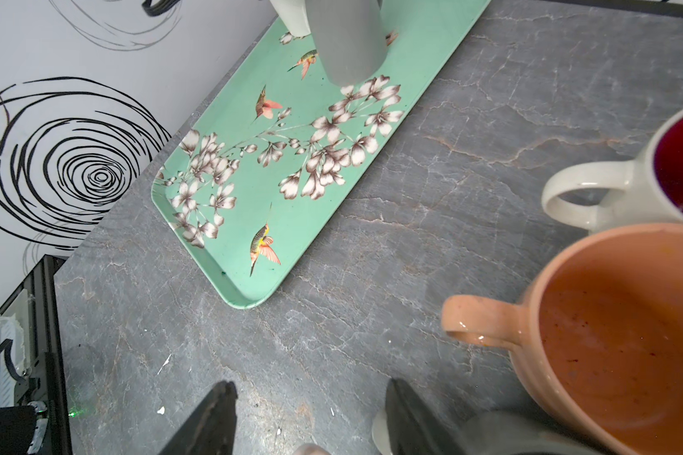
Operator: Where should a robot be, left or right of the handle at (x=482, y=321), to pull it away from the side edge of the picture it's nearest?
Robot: left
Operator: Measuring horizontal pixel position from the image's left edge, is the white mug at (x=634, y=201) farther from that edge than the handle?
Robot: yes
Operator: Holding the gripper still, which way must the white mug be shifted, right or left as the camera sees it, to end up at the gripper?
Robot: left
